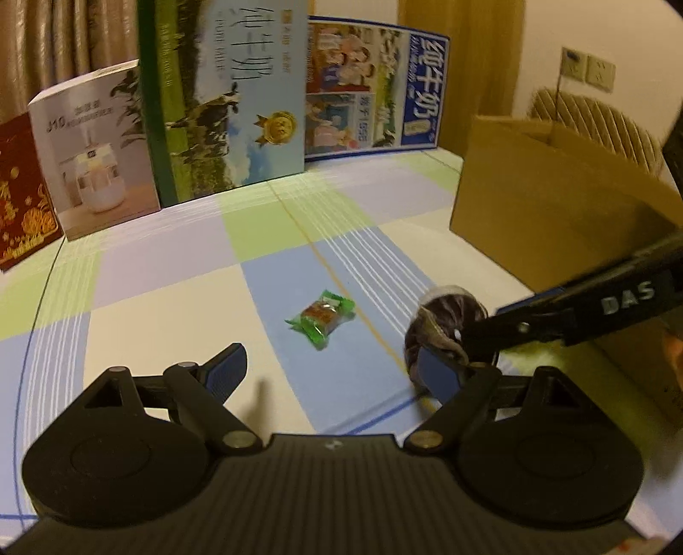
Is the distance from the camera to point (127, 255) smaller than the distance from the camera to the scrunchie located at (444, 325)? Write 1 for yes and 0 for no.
0

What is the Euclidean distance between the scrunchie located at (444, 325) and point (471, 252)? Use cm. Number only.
17.0

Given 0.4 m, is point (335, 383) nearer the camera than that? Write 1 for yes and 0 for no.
1

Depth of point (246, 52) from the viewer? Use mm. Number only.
292

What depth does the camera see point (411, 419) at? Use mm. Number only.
172

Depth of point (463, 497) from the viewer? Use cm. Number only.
4.2

